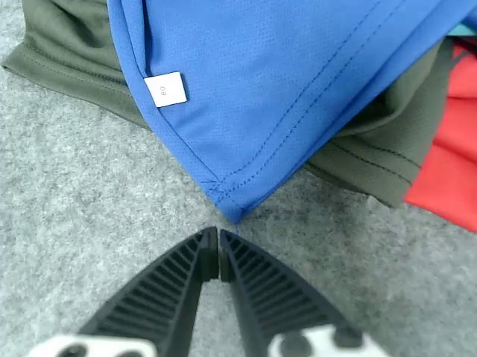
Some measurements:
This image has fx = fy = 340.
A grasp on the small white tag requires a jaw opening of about 0.6 inches.
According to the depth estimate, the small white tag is 5.6 inches from the camera.
